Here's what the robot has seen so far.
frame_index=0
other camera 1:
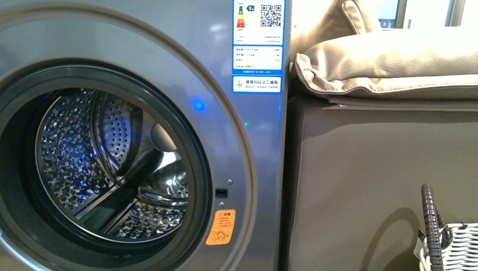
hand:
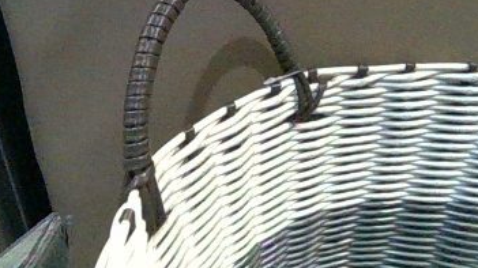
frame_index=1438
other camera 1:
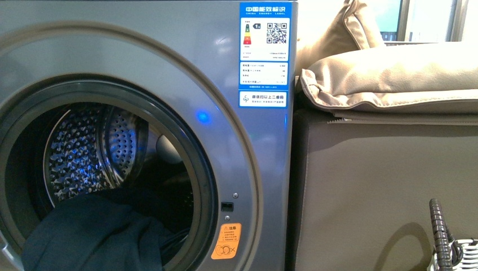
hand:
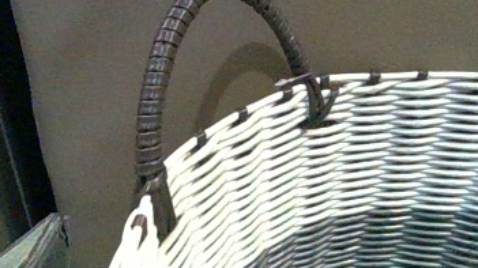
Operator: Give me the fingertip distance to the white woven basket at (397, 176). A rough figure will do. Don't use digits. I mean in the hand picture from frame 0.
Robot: thirty-two centimetres
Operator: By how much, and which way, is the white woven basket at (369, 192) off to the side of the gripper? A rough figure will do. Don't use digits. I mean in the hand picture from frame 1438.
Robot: right: nine centimetres
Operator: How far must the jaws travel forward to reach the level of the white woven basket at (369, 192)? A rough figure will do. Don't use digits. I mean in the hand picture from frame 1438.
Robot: twenty-three centimetres
